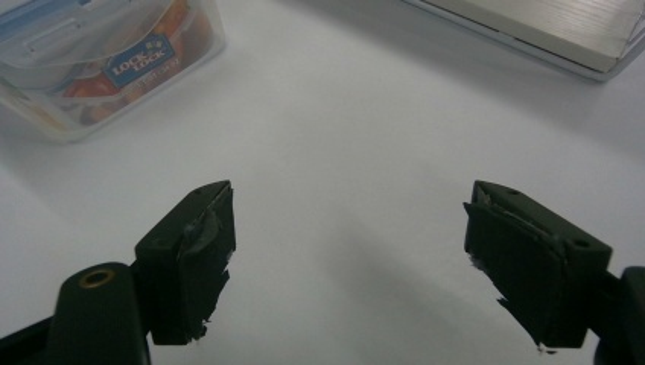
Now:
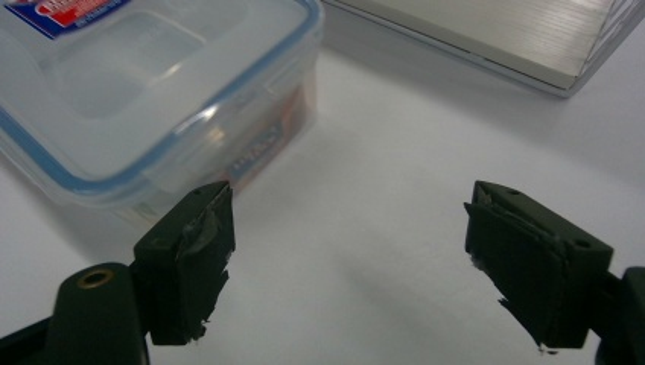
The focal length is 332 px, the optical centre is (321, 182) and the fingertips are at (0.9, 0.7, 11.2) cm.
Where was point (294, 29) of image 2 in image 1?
out of view
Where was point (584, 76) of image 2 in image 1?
[626, 59]
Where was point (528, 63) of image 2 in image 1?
[563, 42]
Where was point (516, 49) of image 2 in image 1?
[551, 28]
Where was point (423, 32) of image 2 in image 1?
[449, 9]
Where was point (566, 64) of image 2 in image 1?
[606, 45]
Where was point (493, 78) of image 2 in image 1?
[523, 59]
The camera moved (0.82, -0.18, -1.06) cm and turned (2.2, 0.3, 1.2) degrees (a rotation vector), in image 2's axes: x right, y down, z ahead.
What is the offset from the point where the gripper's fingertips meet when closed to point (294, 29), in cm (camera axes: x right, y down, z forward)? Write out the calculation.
Match in image 1: out of view, so can't triangulate
Estimated depth ≈ 13.9 cm
Right of the camera = (x - centre x) × depth / focal length = (294 - 321) × 13.9 / 332 = -1.1 cm
Down from the camera = (y - centre y) × depth / focal length = (29 - 182) × 13.9 / 332 = -6.4 cm
From the fingertips = (right, down, depth) - fingertips = (-1.1, -6.4, 13.9) - (0.9, 0.7, 11.2) = (-2.0, -7.1, 2.7) cm
Between the fingers? no
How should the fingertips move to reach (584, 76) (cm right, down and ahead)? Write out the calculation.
Match in image 1: (626, 59)
Lens distortion: small
With the camera's turn undone = (626, 59) rotated by (-2.2, -0.3, -1.2) degrees = (616, 68)
Disparity in x = 616 - 584 = 32 px
Pixels from centre = 616 - 321 = 295 px
Depth = (focal length × move right - pixels from centre × move ahead) / disparity = (332 × 0.82 - 295 × (-1.06)) / 32 = (272.24 - (-312.7)) / 32 = 584.94 / 32 = 18.3 cm
Right of the camera ≈ 14.7 cm
Down from the camera ≈ -5.9 cm
From the fingertips = (right, down, depth) - fingertips = (14.7, -5.9, 18.3) - (0.9, 0.7, 11.2) = (13.8, -6.6, 7.1) cm
Between the fingers? no
